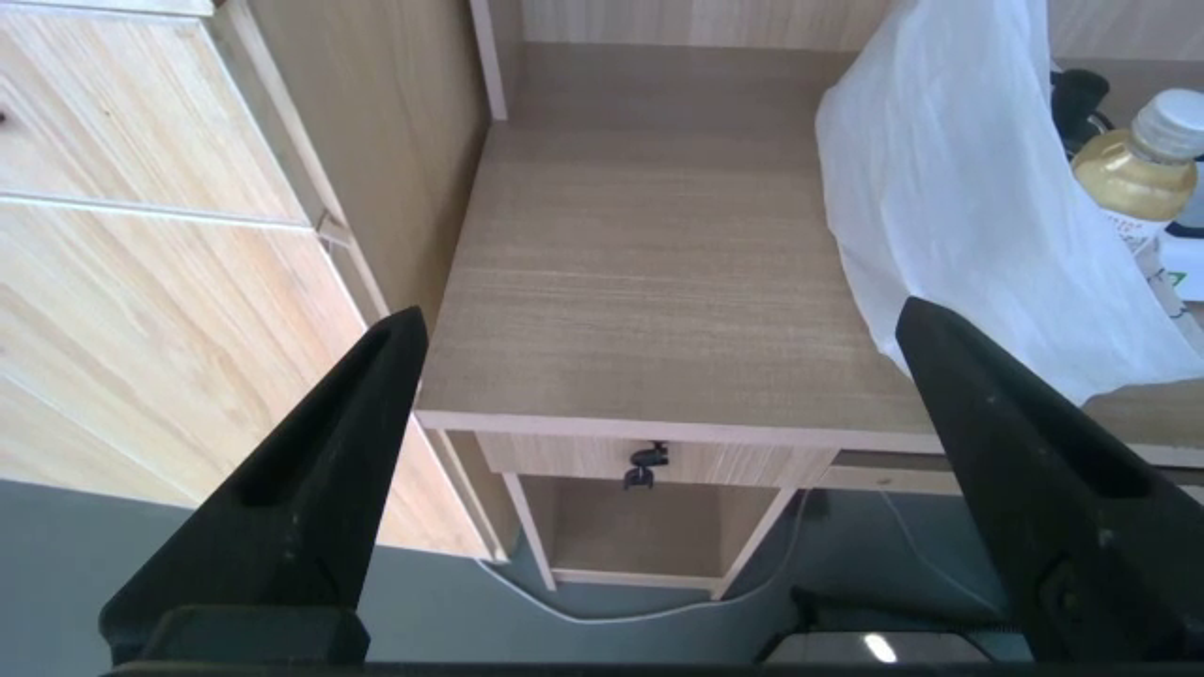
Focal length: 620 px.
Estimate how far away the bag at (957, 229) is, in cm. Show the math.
True span ≈ 15.7 cm
Edges: (847, 279), (1074, 178)
Span in the image = √((1074 - 847)² + (279 - 178)²) = 248 px
Depth = focal length × true span / span in the image = 620 × 15.7 / 248 = 39.2 cm
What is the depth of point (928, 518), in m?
1.074
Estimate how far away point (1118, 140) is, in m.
0.361
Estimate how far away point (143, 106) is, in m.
0.310
